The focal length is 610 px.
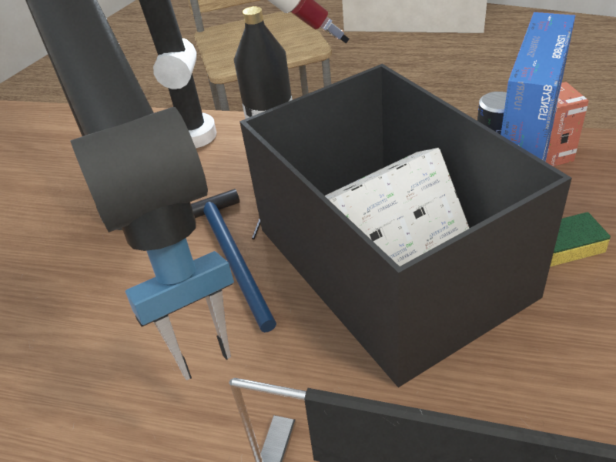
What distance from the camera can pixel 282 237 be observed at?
96.1 cm

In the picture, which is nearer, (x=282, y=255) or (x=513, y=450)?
(x=513, y=450)

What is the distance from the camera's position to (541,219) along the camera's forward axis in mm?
749

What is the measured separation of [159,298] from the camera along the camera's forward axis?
0.612m

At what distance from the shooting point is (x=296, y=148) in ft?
3.207

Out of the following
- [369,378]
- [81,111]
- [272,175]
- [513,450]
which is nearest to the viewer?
[513,450]

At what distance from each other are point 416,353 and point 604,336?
0.269 metres

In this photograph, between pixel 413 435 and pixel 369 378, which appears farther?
pixel 369 378

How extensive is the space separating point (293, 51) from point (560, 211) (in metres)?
1.541

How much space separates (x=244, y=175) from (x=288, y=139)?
230mm

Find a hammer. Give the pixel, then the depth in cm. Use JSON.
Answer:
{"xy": [235, 255], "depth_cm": 97.1}

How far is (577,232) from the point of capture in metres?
0.920

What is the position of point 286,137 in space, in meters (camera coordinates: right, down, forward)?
(-0.033, -0.146, 0.953)

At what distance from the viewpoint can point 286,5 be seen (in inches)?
40.77

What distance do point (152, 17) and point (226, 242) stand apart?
428mm

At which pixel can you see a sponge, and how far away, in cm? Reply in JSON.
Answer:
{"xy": [579, 239], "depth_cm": 91.0}

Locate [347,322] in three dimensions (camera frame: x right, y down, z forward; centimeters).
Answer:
(5.6, 12.9, 86.0)

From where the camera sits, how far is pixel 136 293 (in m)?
0.617

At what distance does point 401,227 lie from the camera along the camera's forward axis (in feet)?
2.839
